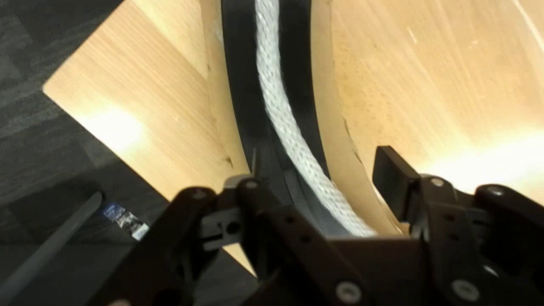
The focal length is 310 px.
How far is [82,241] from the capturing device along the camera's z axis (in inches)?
48.85

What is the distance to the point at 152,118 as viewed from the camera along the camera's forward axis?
31.7 cm

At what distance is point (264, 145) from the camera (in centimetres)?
21.9

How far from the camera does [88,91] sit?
309mm

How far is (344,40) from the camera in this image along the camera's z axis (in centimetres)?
30.5

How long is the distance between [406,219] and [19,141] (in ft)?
4.360

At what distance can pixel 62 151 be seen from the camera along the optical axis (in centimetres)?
109.8

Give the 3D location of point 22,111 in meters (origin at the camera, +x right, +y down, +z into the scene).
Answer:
(-0.838, -0.142, 1.046)

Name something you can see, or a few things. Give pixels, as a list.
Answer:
- black board (244,85)
- white rope (269,63)

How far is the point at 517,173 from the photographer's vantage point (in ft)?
1.140

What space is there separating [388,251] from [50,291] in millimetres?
1271

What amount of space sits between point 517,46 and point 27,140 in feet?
4.388

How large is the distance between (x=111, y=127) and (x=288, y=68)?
0.215m

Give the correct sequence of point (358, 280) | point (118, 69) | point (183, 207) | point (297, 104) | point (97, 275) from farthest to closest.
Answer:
point (97, 275) > point (118, 69) > point (297, 104) > point (183, 207) > point (358, 280)

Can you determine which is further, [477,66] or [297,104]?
[477,66]

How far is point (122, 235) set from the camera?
1240 mm

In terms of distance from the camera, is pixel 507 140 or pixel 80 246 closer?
pixel 507 140

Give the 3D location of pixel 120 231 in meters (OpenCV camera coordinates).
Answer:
(-0.603, 0.307, 1.235)
